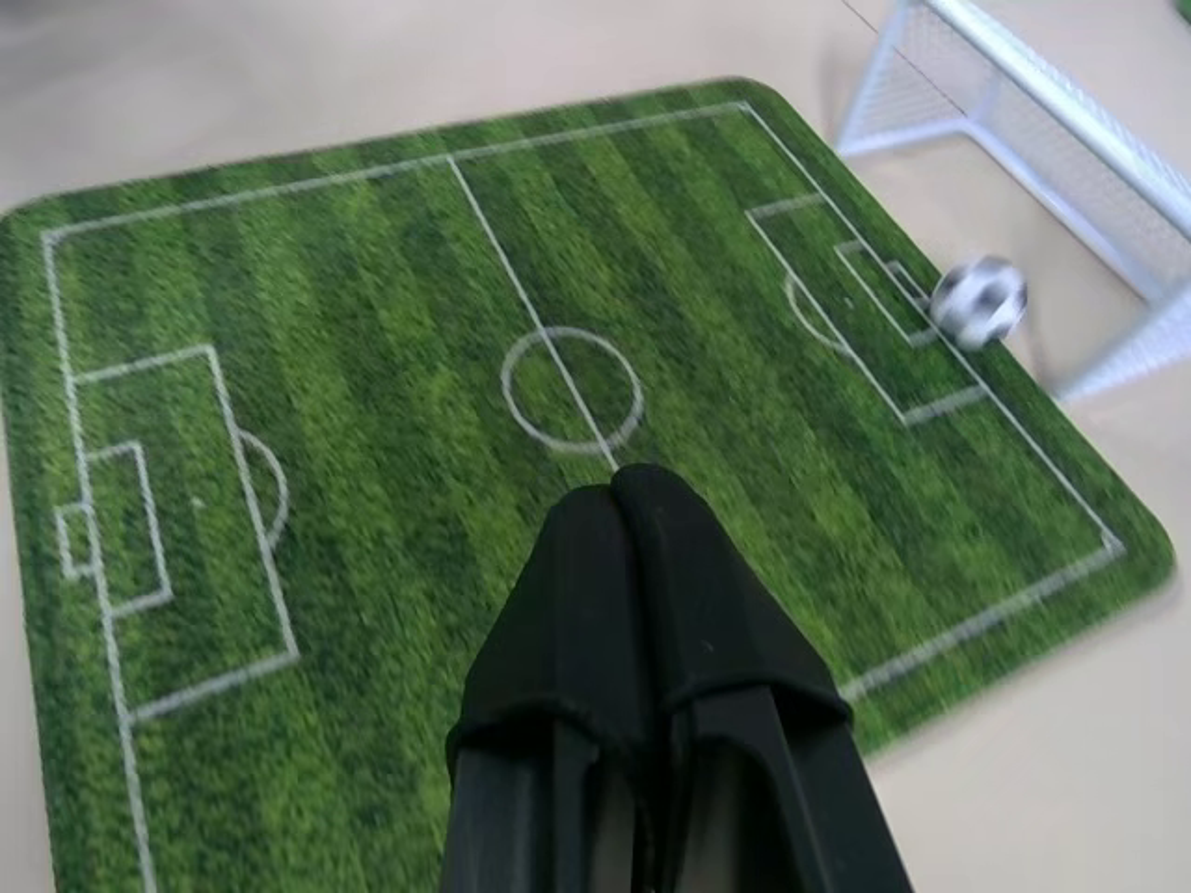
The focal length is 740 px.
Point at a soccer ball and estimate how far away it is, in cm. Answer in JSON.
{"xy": [977, 302], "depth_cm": 18.9}
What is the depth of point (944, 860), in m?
0.131
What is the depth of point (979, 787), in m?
0.138
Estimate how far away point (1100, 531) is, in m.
0.170
